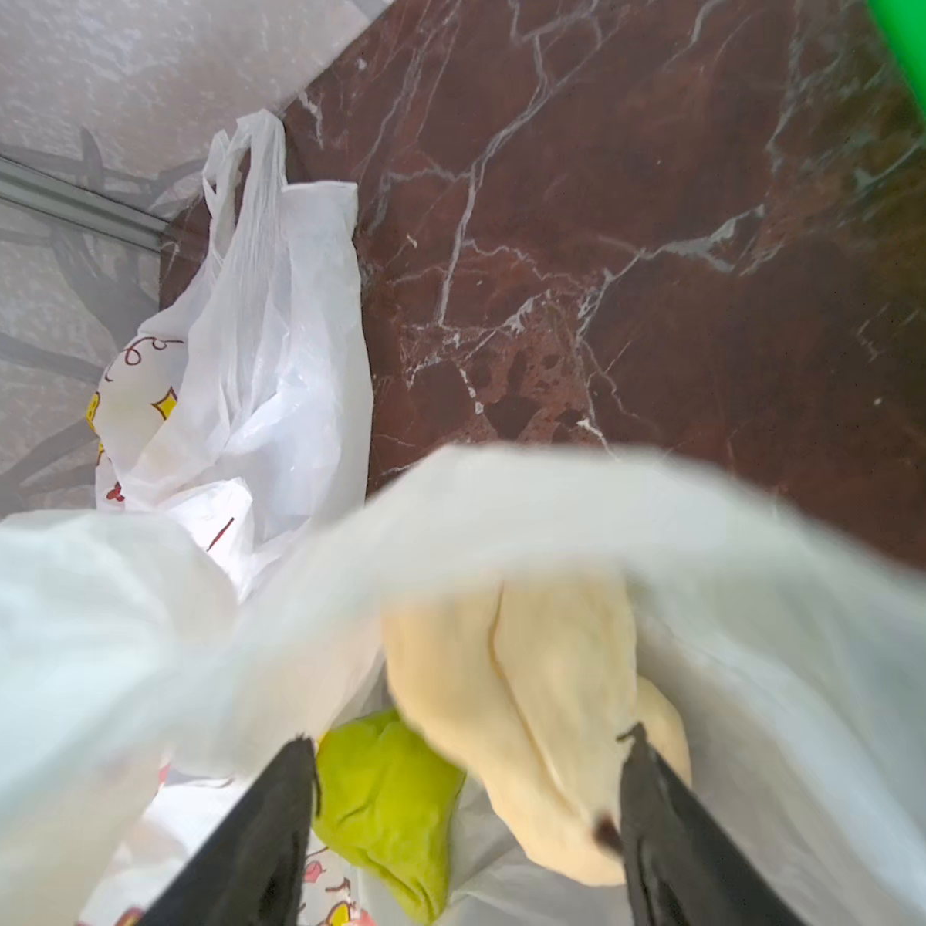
Please estimate the fingertips' distance from the white bag at (250,358). -> Around 31.6 cm
